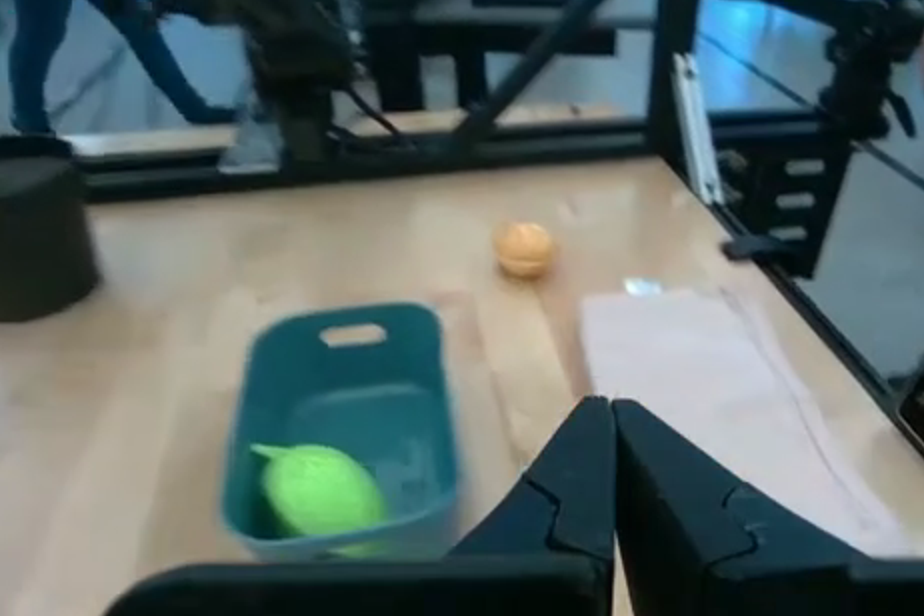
Question: Tell me how wide the teal tupperware @ 345,391 is. (Unit: centimetres) Just the number.
Answer: 11.5

